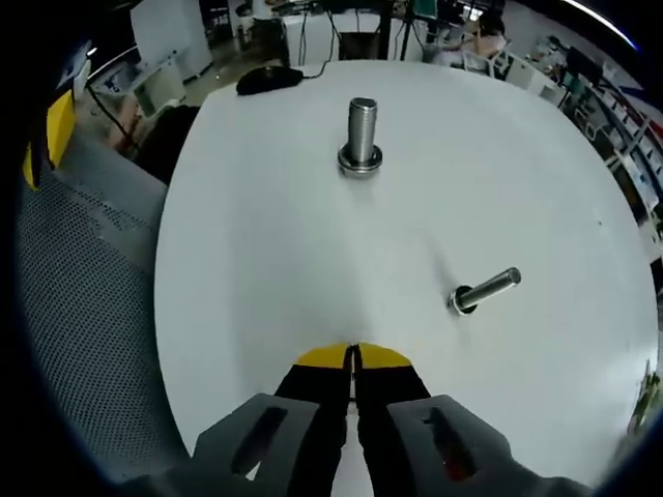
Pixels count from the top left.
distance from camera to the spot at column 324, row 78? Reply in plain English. 28.4 centimetres.
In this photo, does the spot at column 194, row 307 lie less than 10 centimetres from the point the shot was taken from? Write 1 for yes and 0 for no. 0
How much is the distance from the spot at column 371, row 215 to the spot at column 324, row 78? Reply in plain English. Just about 29.2 centimetres.
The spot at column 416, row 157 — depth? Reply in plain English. About 19.1 centimetres from the camera.
